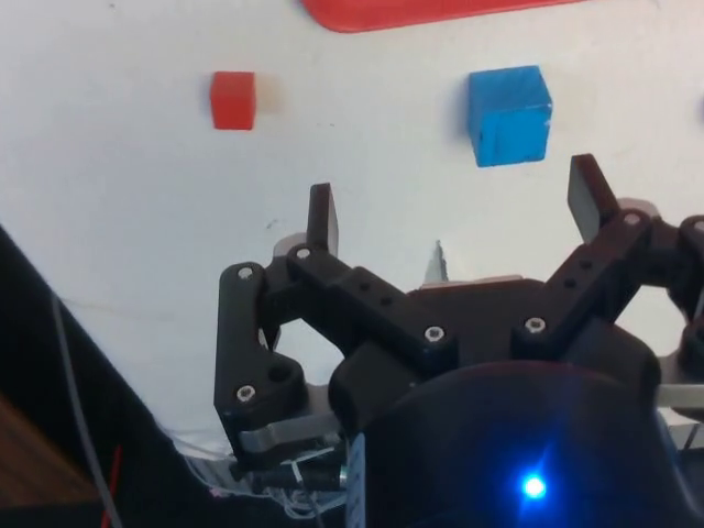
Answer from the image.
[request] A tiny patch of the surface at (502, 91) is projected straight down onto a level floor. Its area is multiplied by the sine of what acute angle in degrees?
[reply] around 1°
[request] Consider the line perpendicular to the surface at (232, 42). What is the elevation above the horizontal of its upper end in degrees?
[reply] around 90°
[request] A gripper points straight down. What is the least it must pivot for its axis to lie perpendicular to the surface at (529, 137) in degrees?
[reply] around 2°
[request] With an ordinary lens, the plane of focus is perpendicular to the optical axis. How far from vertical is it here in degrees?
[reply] around 42°
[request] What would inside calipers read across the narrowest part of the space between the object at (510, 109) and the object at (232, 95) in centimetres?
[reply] around 15.1 cm
